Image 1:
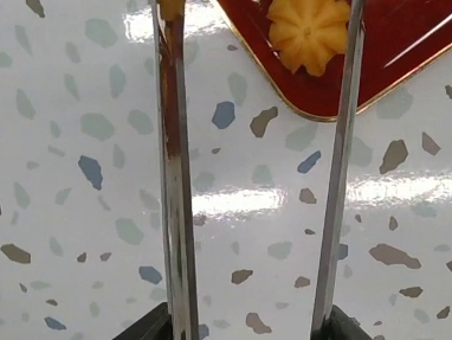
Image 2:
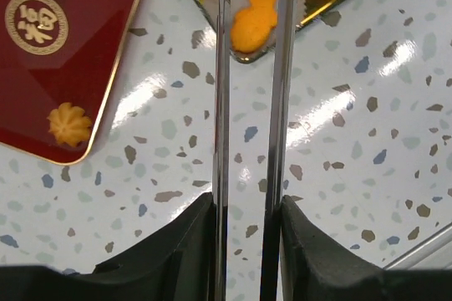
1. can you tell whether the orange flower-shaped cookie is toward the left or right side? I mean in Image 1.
Right
